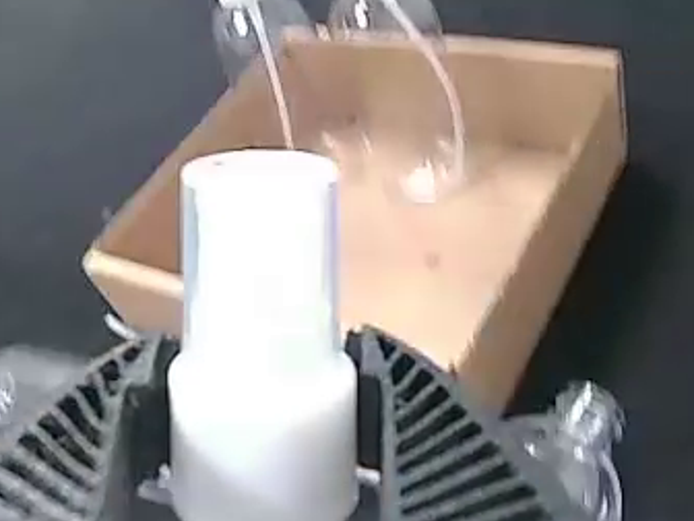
**Question:** Could you check which is nearer to the camera, pixel x=455, y=311 or pixel x=3, y=344? Answer in JSON.
**Answer:** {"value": "pixel x=455, y=311"}

**Question:** Does pixel x=531, y=1 appear deeper in the image than pixel x=405, y=34? Answer in JSON.
**Answer:** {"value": true}

**Question:** Does pixel x=622, y=379 lie beyond 19 cm of the camera? Answer in JSON.
**Answer:** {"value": true}

